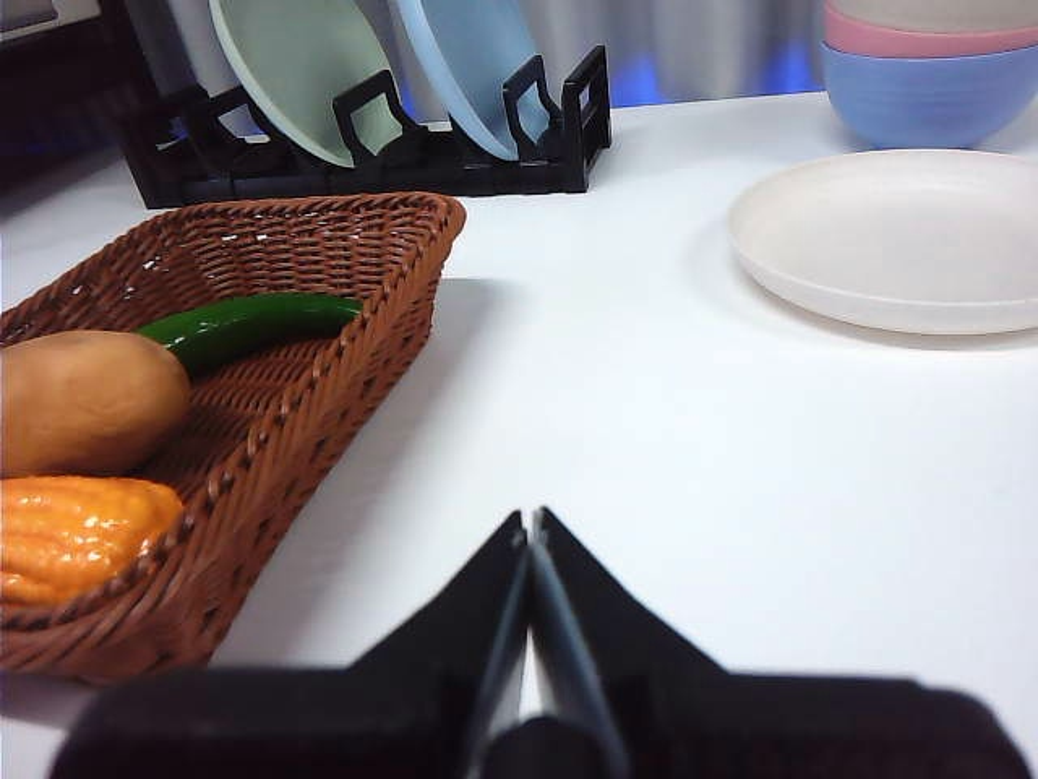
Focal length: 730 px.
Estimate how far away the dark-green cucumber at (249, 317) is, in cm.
37.2
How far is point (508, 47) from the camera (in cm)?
64.4
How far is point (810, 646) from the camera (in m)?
0.223
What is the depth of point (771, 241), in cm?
43.2
